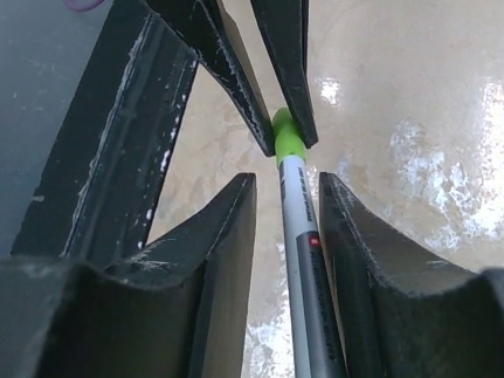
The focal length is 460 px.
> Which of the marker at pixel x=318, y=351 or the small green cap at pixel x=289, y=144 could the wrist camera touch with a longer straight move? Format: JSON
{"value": "the small green cap"}
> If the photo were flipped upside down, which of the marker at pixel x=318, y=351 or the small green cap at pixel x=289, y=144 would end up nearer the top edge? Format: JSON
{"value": "the marker"}
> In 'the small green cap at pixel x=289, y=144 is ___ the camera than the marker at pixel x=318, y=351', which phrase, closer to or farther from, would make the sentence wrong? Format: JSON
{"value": "closer to"}
